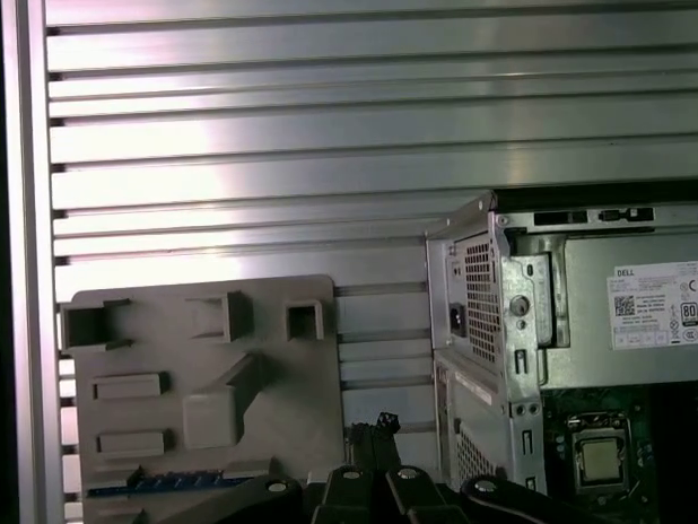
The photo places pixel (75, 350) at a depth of 32.9 cm.
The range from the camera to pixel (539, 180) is 39.1 cm.
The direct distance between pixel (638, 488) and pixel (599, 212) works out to 28.1 cm.
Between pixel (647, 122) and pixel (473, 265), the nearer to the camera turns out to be pixel (473, 265).
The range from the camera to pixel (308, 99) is 38.7 cm.
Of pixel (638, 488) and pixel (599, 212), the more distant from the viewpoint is pixel (638, 488).
